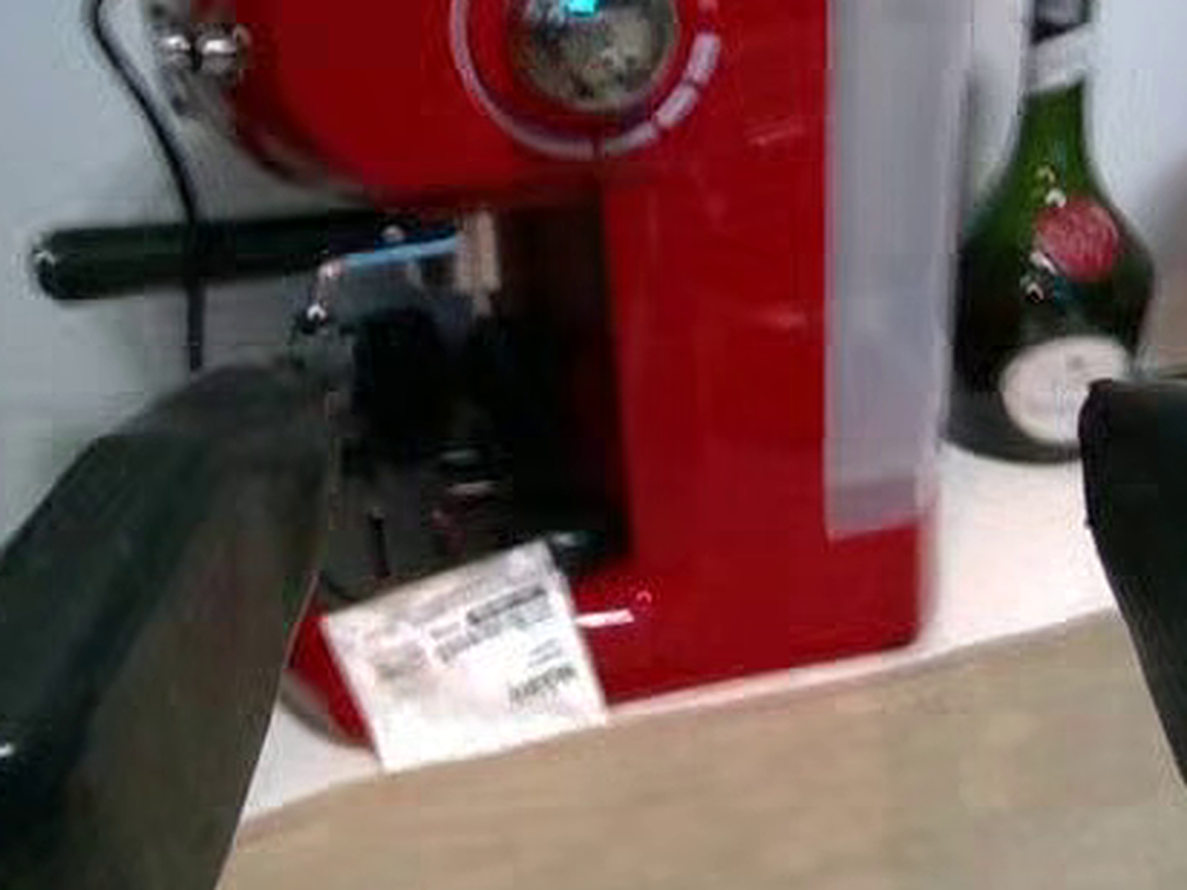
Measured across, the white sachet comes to 7.6 cm.
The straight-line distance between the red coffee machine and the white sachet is 15.8 cm.
